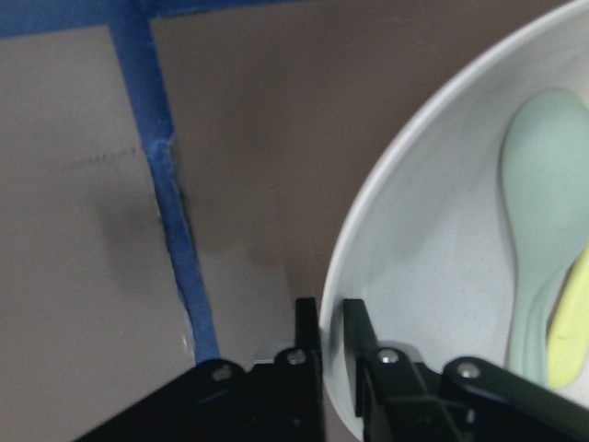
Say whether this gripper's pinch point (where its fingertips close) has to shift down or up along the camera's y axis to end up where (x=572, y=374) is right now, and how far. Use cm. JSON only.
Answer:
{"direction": "down", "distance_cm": 3.3}

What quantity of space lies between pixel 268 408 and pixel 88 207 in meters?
0.083

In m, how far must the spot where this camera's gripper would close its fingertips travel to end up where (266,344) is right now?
0.029

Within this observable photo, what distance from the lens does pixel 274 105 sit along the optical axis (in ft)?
0.418

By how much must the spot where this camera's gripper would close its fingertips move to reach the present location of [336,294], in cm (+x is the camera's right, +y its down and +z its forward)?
(0.0, -1.3, -1.2)

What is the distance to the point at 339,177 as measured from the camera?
143 mm

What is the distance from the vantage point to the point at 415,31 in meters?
0.127

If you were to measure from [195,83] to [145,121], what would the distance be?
0.058ft

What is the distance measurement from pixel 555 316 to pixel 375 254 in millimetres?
92

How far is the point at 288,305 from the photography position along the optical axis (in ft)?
0.535

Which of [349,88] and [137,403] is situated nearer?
[137,403]

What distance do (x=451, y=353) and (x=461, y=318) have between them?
19 millimetres

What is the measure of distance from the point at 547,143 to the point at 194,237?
0.404ft

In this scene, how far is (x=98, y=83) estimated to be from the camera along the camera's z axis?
0.114 metres

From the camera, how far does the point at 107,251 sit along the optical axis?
136 mm

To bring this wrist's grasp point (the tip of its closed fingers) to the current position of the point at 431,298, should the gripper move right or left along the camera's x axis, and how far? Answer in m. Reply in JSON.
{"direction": "right", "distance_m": 0.041}

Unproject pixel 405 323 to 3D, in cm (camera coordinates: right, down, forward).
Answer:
(4.3, 4.3, 17.7)

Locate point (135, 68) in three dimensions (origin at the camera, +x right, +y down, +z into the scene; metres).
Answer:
(-0.044, -0.040, 0.114)

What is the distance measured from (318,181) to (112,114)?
2.54 inches

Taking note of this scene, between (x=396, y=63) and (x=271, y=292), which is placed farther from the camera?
(x=271, y=292)

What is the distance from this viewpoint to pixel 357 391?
0.123 meters

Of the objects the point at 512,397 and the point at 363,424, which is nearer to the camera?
the point at 512,397

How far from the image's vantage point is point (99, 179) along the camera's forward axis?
12.5 centimetres

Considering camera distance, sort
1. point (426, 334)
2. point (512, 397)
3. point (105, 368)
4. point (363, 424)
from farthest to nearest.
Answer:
point (426, 334) > point (105, 368) > point (363, 424) > point (512, 397)

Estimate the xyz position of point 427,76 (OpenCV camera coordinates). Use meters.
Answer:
(0.039, -0.045, 0.134)

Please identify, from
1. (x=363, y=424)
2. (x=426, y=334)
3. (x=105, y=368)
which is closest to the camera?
(x=363, y=424)

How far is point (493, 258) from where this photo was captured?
6.75 inches
